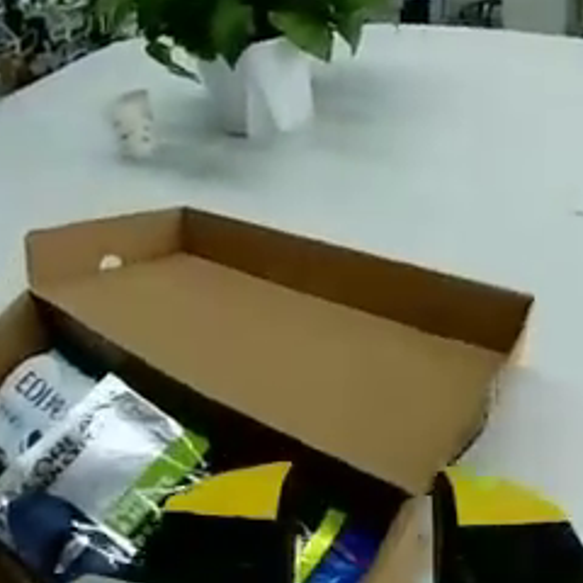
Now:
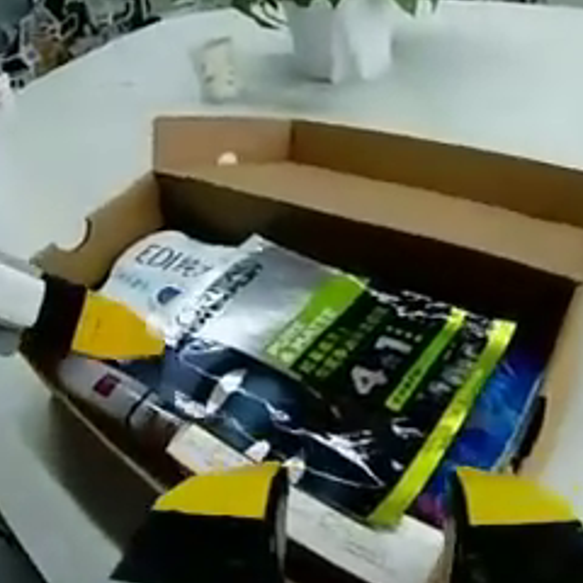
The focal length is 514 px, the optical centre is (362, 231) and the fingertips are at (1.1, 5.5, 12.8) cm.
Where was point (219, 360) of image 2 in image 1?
[67, 523]
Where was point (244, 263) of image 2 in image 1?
[96, 412]
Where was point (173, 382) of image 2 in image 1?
[31, 539]
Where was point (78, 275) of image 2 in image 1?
out of view
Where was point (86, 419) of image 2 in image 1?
out of view
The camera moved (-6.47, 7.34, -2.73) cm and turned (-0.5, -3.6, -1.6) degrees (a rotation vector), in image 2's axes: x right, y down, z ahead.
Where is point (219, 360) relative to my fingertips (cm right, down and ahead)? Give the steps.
Same point in image 1: (67, 523)
Lens distortion: too large to triangulate
Depth by eye ≈ 21.8 cm
Right of the camera ≈ -6.4 cm
Down from the camera ≈ 5.8 cm
From the fingertips = (right, down, depth) - fingertips = (-6.4, 5.8, 21.8) - (1.1, 5.5, 12.8) = (-7.5, 0.3, 9.0) cm
Is that point where the fingertips would close? no
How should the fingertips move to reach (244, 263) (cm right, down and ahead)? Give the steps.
Same point in image 1: (96, 412)
Lens distortion: too large to triangulate
Depth by eye ≈ 27.5 cm
Right of the camera ≈ -6.5 cm
Down from the camera ≈ 1.8 cm
From the fingertips = (right, down, depth) - fingertips = (-6.5, 1.8, 27.5) - (1.1, 5.5, 12.8) = (-7.6, -3.7, 14.7) cm
Is that point where the fingertips would close? no
